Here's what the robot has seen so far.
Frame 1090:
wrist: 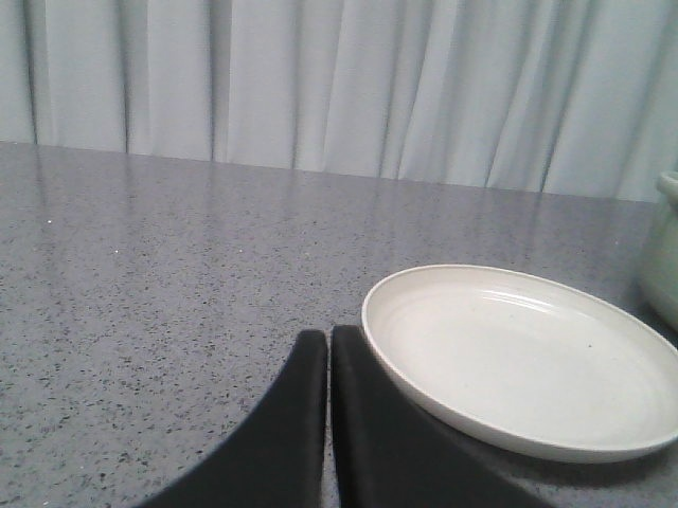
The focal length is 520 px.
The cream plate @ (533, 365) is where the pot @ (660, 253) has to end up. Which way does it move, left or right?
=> left
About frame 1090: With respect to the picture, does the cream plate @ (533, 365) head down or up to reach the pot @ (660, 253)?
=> up
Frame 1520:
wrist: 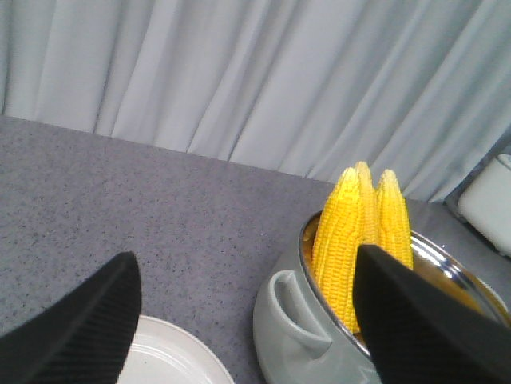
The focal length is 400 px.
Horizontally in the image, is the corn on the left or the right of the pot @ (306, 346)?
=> right
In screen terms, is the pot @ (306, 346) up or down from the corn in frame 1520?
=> down
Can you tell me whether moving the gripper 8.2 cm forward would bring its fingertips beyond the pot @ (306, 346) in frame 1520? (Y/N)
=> N
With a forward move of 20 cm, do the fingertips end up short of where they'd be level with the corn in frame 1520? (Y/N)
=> Y
